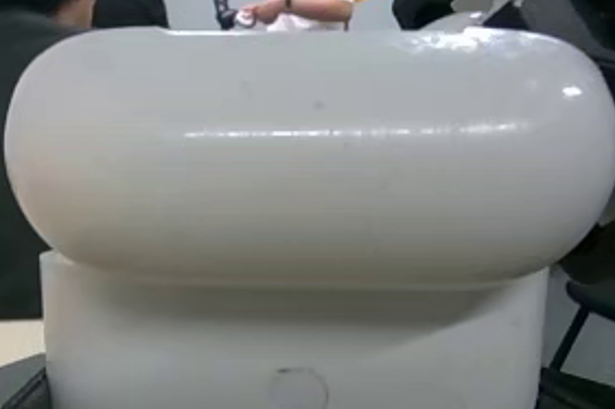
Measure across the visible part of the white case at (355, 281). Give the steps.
True size ≈ 5.0 cm
Edges: (44, 285), (545, 279)
Size in the image = √((545 - 44)² + (285 - 279)²) = 501 px
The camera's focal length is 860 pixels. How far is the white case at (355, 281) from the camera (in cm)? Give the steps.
Distance = focal length · true size / size in the image = 860 · 5.0 / 501 = 8.6 cm
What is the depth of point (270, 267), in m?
0.08
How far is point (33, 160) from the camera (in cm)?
7.6
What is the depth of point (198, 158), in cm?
7.3
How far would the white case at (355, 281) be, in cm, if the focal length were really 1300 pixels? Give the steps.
Distance = focal length · true size / size in the image = 1300 · 5.0 / 501 = 13.0 cm
